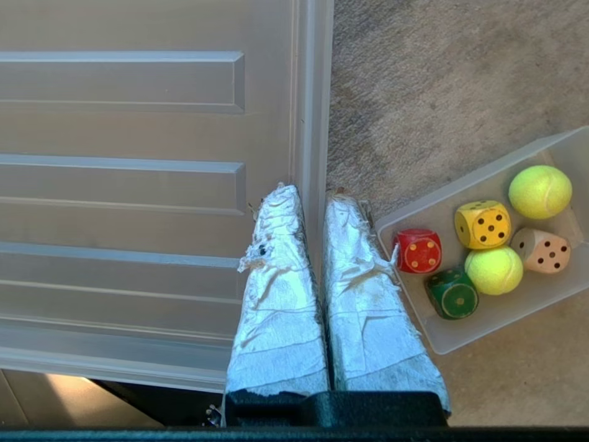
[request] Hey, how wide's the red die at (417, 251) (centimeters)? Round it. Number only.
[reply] 5
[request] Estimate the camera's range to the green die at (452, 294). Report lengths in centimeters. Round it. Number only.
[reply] 49
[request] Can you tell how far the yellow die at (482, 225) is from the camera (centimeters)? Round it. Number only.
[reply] 47
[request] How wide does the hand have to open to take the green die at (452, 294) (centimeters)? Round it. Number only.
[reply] 5
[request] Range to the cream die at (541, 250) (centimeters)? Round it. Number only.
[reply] 47
